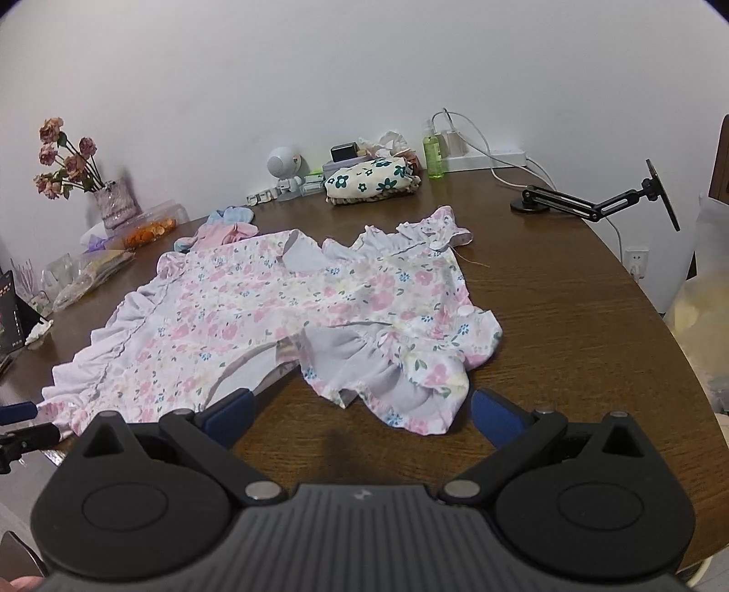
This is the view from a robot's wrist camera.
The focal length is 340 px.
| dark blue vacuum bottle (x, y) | dark blue vacuum bottle not visible |
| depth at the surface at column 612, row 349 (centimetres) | 19 |
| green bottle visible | yes |
